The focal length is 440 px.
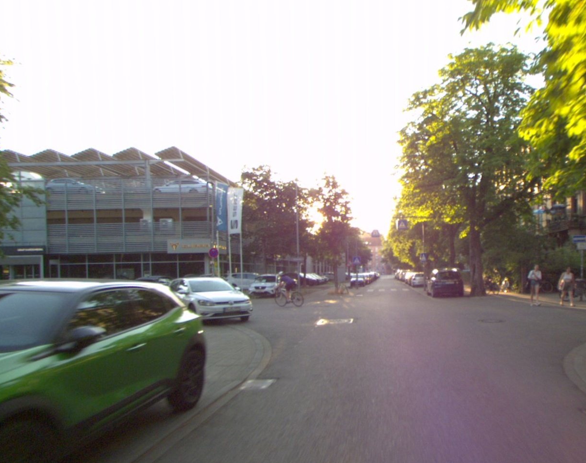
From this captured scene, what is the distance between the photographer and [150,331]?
190 inches

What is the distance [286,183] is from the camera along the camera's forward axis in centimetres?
3445

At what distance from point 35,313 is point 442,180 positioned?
1976cm

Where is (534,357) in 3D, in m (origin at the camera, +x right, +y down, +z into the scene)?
(4.47, 2.31, 7.21)

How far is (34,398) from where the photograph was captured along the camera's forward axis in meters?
3.26

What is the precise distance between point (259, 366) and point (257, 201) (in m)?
28.3

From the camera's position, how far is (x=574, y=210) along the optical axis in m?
31.5

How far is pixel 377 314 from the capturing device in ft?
50.0

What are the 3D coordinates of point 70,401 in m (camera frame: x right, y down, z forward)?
(-1.57, 1.25, 3.51)

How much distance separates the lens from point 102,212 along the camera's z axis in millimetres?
43236

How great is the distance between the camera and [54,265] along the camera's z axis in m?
37.2

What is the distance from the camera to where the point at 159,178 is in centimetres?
4266

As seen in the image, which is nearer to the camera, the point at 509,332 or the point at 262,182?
the point at 509,332

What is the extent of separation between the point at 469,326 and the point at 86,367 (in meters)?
10.1

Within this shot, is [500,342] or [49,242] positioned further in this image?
[49,242]

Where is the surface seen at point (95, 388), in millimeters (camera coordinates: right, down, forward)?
(-1514, 1264, 3791)

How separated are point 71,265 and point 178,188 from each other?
1015 centimetres

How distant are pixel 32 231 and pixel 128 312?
3646 cm

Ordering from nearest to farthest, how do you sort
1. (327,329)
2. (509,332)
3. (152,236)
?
(509,332), (327,329), (152,236)

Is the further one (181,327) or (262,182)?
(262,182)

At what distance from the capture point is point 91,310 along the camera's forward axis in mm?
4294

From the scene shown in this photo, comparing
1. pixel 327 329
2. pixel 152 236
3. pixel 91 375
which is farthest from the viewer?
pixel 152 236

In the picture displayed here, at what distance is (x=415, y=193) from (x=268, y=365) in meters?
15.9
